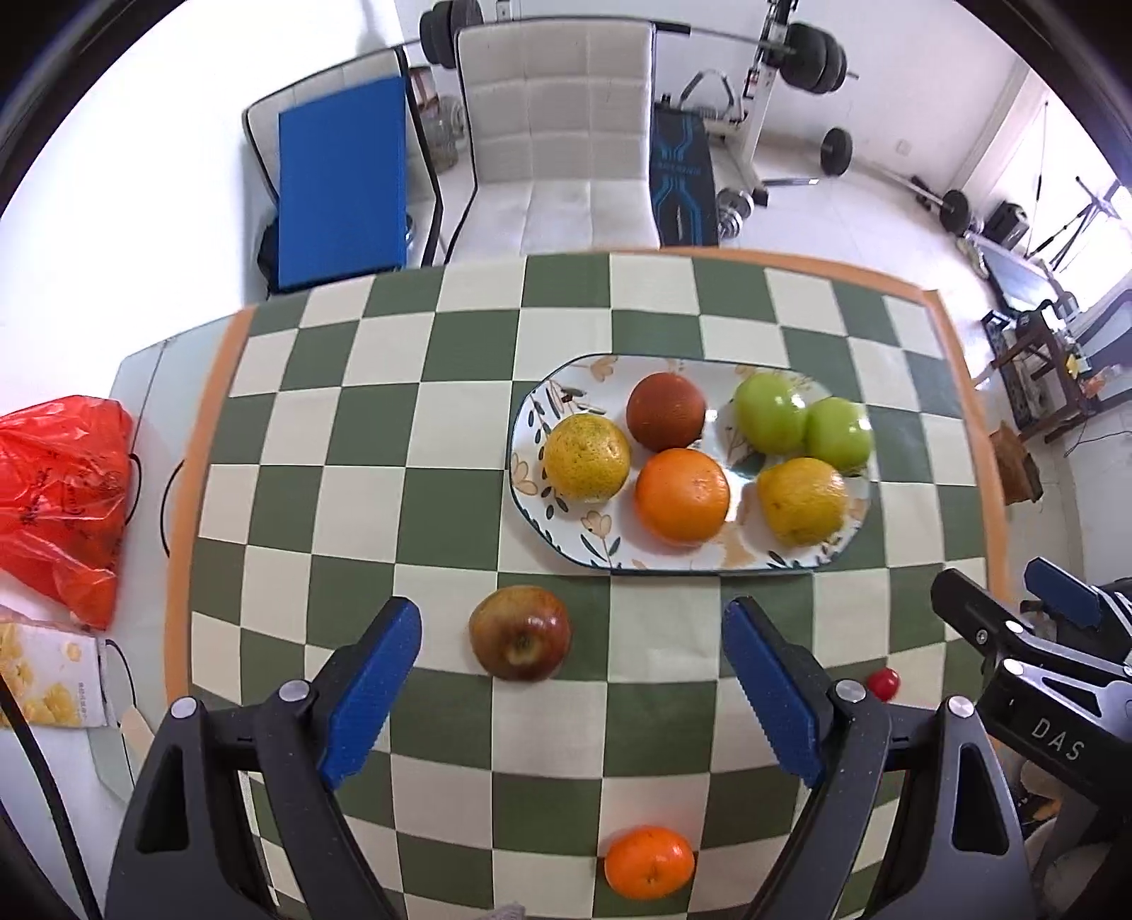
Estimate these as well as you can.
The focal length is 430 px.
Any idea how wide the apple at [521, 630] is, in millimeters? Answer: Approx. 61 mm
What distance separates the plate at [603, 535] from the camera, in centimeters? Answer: Approx. 29.8 cm
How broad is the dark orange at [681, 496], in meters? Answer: Approx. 0.061 m
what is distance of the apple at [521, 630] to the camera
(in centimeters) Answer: Approx. 23.8 cm
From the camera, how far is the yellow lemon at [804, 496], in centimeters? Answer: Approx. 25.0 cm
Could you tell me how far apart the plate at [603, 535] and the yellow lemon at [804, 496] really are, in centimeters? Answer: Approx. 13.9 cm
